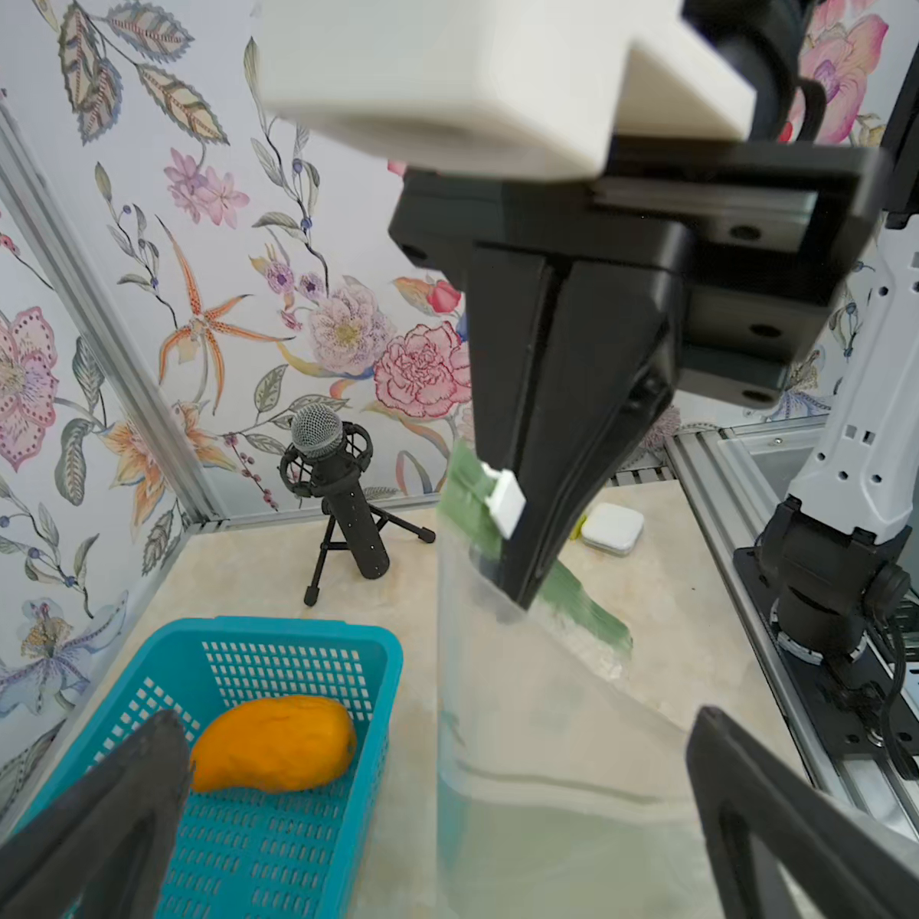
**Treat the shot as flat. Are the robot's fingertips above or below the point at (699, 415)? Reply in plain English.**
The robot's fingertips appear below the point at (699, 415) in the shot.

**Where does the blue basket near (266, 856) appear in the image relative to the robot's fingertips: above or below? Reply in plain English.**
The blue basket near (266, 856) appears below the robot's fingertips in the image.

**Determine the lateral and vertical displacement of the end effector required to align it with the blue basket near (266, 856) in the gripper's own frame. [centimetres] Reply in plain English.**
The sideways and vertical offset from the gripper's axis to the blue basket near (266, 856) is 14.1 cm left and 37.7 cm down.

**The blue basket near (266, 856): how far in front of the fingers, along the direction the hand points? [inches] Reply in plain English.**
Only counting the approach direction, the blue basket near (266, 856) is forward of the fingertip plane by 6.7 in.

